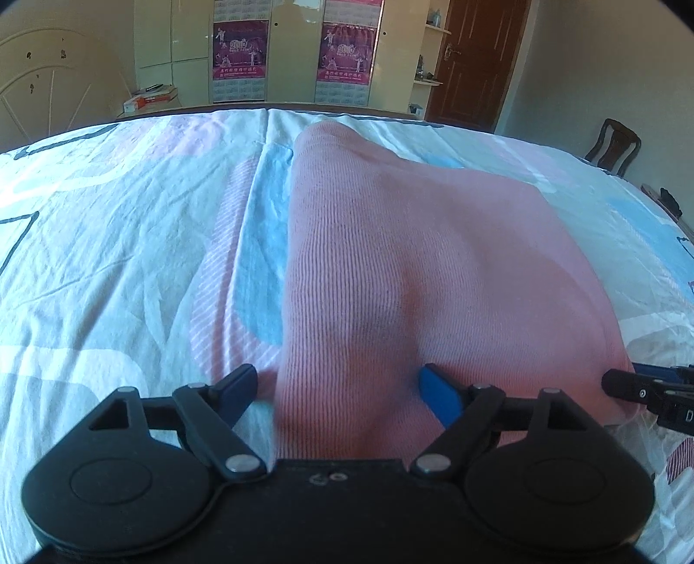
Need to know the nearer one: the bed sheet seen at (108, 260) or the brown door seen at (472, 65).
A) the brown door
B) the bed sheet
B)
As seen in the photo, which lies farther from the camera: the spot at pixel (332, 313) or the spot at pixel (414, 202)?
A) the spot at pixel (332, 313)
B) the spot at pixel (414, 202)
B)
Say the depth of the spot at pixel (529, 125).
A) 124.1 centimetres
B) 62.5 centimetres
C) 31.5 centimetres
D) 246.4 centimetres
D)
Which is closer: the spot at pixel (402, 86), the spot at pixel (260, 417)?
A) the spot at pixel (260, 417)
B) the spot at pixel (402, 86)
A)
